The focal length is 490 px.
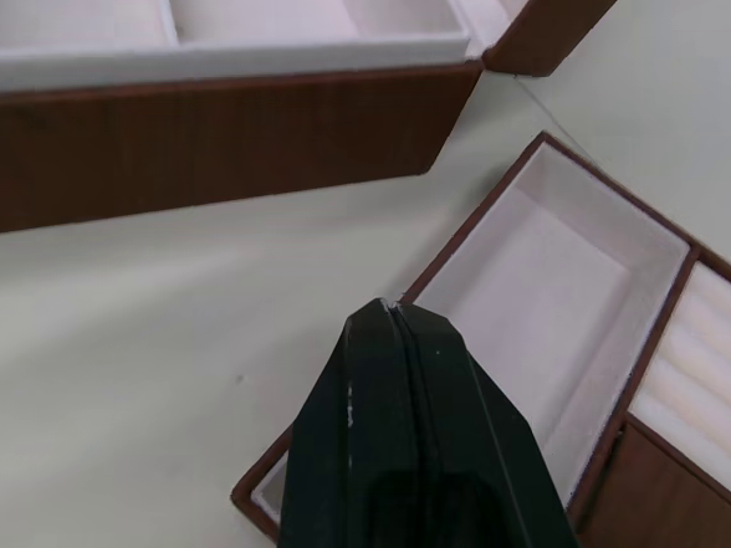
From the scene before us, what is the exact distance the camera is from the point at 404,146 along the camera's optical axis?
6.54 inches

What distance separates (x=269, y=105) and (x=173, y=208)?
0.159ft

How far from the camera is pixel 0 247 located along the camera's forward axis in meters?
0.138

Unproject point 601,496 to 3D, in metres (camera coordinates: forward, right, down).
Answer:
(0.130, 0.063, 0.059)

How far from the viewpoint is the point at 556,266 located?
0.179 m

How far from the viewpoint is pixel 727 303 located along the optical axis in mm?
166

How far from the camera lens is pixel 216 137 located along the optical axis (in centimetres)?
13.4

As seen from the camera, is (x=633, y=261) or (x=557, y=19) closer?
(x=557, y=19)

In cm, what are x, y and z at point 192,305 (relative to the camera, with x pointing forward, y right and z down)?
(14.6, -5.3, 1.0)

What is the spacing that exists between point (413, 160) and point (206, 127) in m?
0.075

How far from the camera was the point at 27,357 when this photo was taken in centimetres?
12.9

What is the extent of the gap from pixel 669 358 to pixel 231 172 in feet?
0.481

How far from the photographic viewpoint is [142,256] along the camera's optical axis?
0.148m

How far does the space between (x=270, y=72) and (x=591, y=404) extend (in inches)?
5.15

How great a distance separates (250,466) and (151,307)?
2.16 inches

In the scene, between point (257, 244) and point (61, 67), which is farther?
point (257, 244)

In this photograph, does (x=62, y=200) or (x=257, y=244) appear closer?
(x=62, y=200)

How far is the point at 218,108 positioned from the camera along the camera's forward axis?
12.6cm

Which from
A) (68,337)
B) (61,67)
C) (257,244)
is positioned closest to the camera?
(61,67)

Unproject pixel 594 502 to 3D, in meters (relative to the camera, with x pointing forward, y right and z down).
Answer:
(0.129, 0.060, 0.060)

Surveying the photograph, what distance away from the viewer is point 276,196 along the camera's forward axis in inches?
6.61

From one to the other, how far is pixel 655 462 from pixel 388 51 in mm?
136

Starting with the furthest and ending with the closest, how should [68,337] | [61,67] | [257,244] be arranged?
[257,244] → [68,337] → [61,67]
